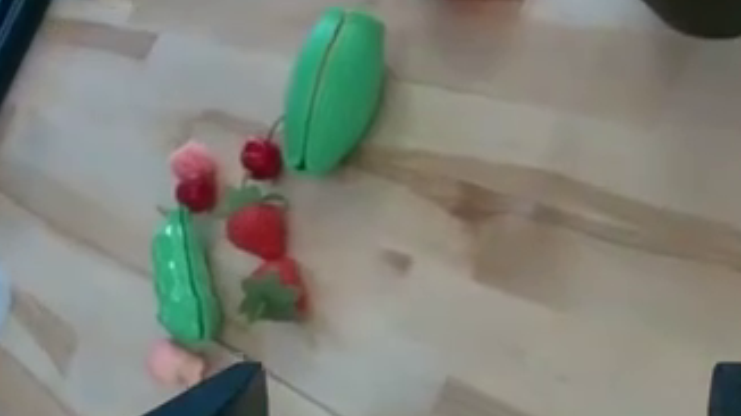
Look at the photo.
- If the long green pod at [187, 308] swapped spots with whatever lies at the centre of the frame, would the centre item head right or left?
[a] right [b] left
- b
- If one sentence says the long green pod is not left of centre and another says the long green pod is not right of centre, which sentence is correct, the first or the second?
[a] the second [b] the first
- a
